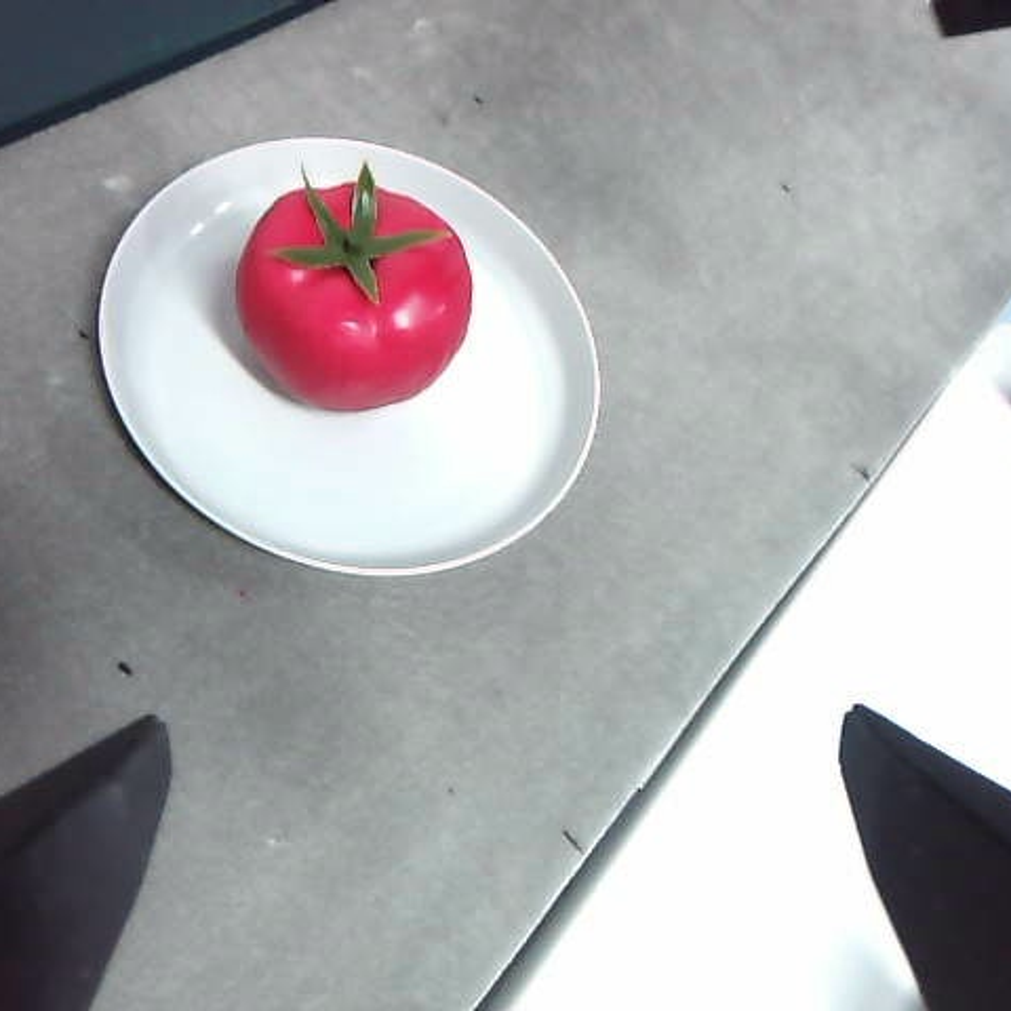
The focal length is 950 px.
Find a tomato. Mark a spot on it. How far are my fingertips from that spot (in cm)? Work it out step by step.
Where the fingertips would meet: pixel (516, 736), depth ≈ 12.3 cm
Tomato: pixel (352, 293), depth ≈ 31.2 cm
Ahead = object depth - fingertip depth = 31.2 - 12.3 = 18.9 cm
Right of the fingertips ≈ -5.2 cm
Down from the fingertips ≈ -9.9 cm
Total distance = sqrt(ahead^2 + right^2 + down^2) = sqrt(18.9^2 + (-5.2)^2 + (-9.9)^2) = 22.0 cm
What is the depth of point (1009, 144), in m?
0.58
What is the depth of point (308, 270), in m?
0.31
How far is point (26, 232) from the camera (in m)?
0.35
